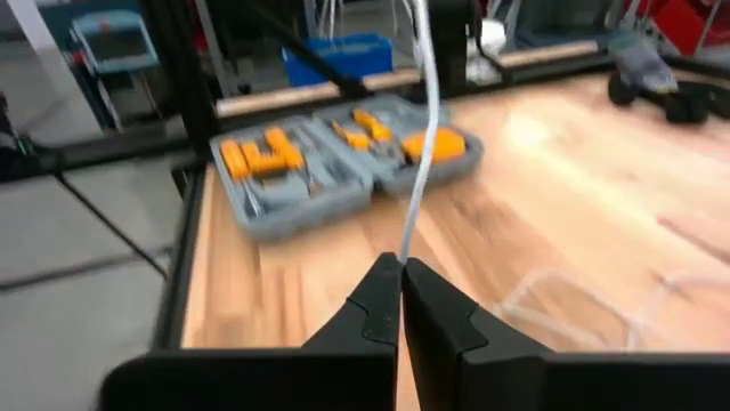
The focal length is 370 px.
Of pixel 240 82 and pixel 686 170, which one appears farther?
pixel 240 82

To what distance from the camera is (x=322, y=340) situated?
0.196 ft

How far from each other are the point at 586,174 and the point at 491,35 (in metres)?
1.481

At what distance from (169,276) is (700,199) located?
1.450 feet

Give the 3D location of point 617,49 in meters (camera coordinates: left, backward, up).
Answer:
(-0.381, -0.554, 0.239)

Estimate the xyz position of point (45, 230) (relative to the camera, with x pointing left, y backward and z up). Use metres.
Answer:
(1.471, -1.671, -0.103)

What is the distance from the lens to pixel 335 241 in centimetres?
30.5

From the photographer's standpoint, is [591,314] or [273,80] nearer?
[591,314]

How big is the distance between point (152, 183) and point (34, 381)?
1.112 m

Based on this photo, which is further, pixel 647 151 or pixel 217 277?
pixel 647 151

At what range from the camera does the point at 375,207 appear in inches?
13.40

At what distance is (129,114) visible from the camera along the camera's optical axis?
2.105 m

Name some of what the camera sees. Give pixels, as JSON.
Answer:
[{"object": "white cord", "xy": [404, 254]}]

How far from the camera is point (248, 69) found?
8.838ft

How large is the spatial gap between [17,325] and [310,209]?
1.500 metres

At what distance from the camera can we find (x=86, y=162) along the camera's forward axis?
0.452 meters

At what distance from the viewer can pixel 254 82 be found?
244.7 cm

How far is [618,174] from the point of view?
0.352 m
